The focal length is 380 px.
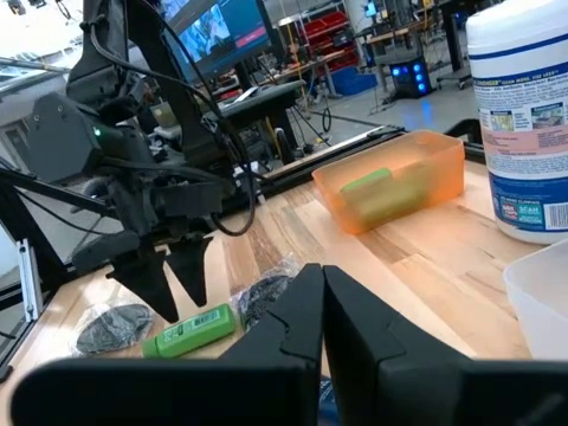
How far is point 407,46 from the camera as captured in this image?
4.184 metres

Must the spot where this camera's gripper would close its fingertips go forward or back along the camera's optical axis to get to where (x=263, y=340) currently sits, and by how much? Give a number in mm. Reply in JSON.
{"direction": "back", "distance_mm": 45}

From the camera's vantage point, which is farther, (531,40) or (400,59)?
(400,59)

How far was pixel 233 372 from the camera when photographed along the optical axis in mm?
35

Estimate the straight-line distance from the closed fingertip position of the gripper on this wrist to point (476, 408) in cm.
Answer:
7.4

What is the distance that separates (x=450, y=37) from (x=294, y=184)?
4080mm

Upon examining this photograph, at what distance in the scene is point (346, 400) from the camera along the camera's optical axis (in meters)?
0.078

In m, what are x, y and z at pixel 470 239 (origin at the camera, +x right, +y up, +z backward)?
(0.199, -0.028, -0.408)

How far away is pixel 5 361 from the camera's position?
1.717 ft

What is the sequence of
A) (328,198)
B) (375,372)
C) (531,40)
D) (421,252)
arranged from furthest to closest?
(328,198)
(421,252)
(531,40)
(375,372)

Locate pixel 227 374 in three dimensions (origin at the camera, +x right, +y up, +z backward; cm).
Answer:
(-0.5, -1.5, -3.5)

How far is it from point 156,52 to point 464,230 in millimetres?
510

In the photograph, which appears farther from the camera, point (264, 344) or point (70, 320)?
point (70, 320)

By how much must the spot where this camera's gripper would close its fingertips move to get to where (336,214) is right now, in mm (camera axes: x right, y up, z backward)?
(58, 17, -394)

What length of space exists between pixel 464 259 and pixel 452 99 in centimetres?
362.4

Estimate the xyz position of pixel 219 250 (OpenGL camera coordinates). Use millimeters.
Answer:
(-103, -60, -617)

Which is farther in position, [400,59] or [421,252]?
[400,59]

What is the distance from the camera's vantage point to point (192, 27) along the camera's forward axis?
1.186 meters

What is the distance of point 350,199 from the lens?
47.6 cm

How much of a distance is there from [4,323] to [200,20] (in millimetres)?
938

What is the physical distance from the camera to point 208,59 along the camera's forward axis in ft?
3.922

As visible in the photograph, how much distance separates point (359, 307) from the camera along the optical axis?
77mm

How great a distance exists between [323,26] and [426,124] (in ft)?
7.465

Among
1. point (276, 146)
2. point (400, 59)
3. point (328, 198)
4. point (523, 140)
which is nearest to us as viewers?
point (523, 140)

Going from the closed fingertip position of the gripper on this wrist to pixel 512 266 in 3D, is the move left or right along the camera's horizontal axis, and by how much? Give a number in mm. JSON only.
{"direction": "right", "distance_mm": 136}

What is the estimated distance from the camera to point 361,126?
3737 millimetres

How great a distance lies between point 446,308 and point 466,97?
365.8cm
